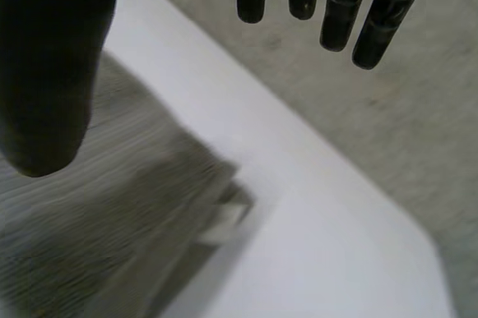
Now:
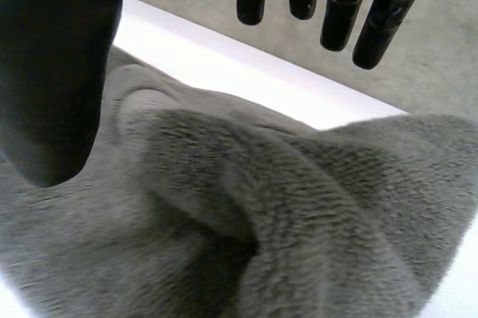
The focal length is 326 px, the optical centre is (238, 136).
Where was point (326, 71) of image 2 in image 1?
[227, 44]
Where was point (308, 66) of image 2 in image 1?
[213, 34]
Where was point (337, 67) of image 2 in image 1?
[238, 45]
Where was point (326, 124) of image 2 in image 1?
[190, 94]
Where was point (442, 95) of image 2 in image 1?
[319, 99]
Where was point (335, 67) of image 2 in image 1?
[236, 44]
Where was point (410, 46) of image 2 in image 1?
[306, 45]
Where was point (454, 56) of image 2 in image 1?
[338, 66]
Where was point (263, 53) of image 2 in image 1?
[170, 7]
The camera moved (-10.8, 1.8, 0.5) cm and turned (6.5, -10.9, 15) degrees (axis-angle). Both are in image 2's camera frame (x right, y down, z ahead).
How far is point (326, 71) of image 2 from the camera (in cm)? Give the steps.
Same point in image 1: (227, 44)
Lens distortion: small
Corrected for the turn = (227, 44) rotated by (-6.5, 10.9, -15) degrees = (270, 80)
Parallax in x = 270 - 326 = -56 px
Pixels from centre = 270 - 238 = 32 px
Depth = (focal length * move right - pixels from centre * move ahead) / parallax = (326 * (-10.8) - 32 * 0.5) / (-56) = (-3520.8 - 16) / (-56) = -3536.8 / (-56) = 63.2 cm
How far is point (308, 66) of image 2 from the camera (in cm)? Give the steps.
Same point in image 1: (213, 34)
Lens distortion: small
Corrected for the turn = (213, 34) rotated by (-6.5, 10.9, -15) degrees = (254, 75)
Parallax in x = 254 - 308 = -54 px
Pixels from centre = 254 - 238 = 16 px
Depth = (focal length * move right - pixels from centre * move ahead) / parallax = (326 * (-10.8) - 16 * 0.5) / (-54) = (-3520.8 - 8) / (-54) = -3528.8 / (-54) = 65.3 cm
